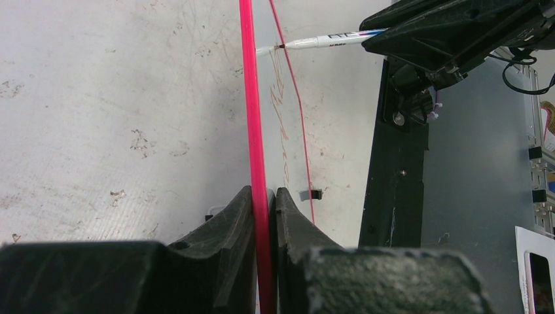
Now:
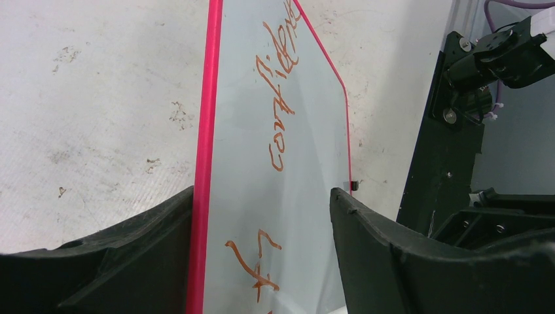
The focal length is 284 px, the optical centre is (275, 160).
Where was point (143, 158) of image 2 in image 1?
[105, 191]
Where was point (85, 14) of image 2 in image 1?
[25, 44]
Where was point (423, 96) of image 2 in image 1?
[374, 102]
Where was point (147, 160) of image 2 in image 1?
[111, 193]
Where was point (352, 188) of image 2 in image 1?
[316, 197]
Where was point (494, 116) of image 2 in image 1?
[435, 115]
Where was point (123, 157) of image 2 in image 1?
[84, 193]
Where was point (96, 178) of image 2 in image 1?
[55, 218]
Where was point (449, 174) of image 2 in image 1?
[404, 172]
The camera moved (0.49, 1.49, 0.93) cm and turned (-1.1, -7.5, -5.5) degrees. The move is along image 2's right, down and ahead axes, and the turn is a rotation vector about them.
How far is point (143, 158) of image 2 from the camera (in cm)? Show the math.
In image 1: (105, 191)
Lens distortion: small
Corrected for the turn = (105, 191) rotated by (1.1, 7.5, 5.5) degrees = (150, 170)
Shift in y = 170 − 158 = 12 px
Pixels from centre = 170 − 160 = 10 px
Depth = (focal length × move down − pixels from centre × move ahead) ÷ shift = (284 × 1.49 − 10 × 0.93) ÷ 12 = (423.16 − 9.3) ÷ 12 = 413.86 ÷ 12 = 34.5 cm
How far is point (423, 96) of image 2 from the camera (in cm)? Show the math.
In image 1: (374, 102)
Lens distortion: small
Corrected for the turn = (374, 102) rotated by (1.1, 7.5, 5.5) degrees = (424, 105)
Shift in y = 105 − 96 = 9 px, too small to triangulate
Estimated depth ≈ 49.4 cm
